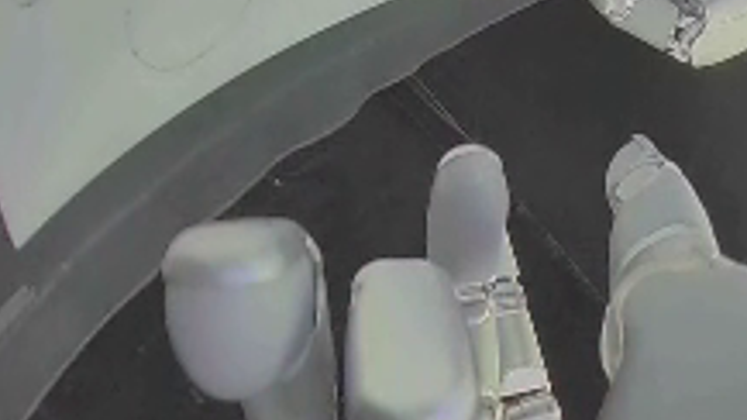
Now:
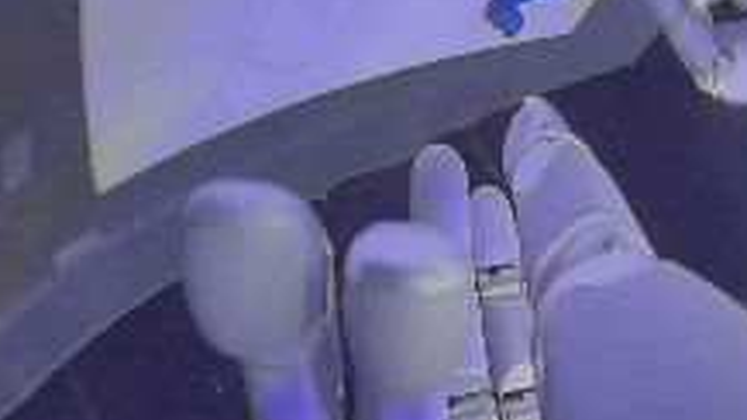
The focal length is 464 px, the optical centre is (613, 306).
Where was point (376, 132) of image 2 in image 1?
[304, 103]
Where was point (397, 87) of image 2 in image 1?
[318, 52]
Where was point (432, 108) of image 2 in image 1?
[363, 65]
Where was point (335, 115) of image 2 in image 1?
[254, 96]
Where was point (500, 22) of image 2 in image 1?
out of view
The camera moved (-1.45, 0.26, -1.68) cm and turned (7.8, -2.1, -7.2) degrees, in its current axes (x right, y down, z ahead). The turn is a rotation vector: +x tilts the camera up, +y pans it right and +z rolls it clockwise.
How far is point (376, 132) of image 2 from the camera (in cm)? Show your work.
In image 1: (304, 103)
Lens distortion: too large to triangulate
Depth ≈ 28.8 cm
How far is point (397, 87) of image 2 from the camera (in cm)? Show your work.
In image 1: (318, 52)
Lens distortion: too large to triangulate
Depth ≈ 27.2 cm
